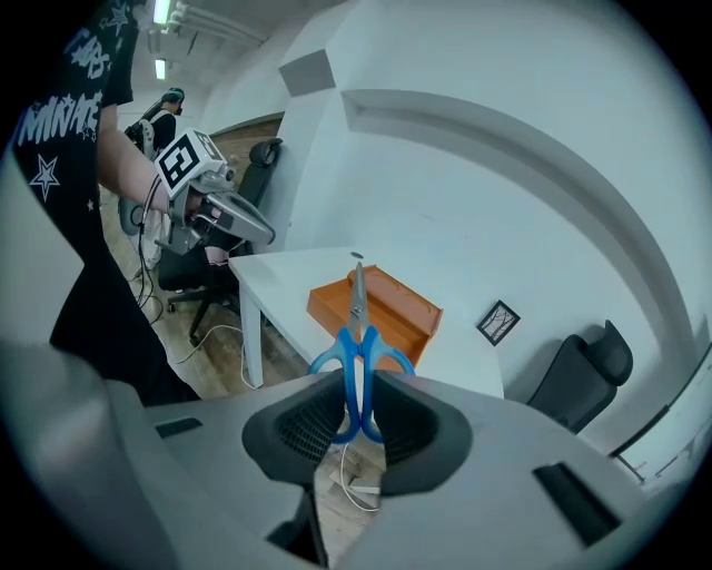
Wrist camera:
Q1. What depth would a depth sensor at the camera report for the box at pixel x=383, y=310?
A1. ~0.362 meters.

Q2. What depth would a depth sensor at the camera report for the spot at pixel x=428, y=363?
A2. ~0.342 meters.

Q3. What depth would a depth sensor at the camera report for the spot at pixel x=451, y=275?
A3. ~0.682 meters.

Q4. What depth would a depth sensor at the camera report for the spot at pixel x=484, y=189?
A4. ~0.527 meters.

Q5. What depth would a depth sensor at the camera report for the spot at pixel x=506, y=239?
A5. ~0.528 meters.

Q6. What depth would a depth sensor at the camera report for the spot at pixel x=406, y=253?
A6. ~0.766 meters.

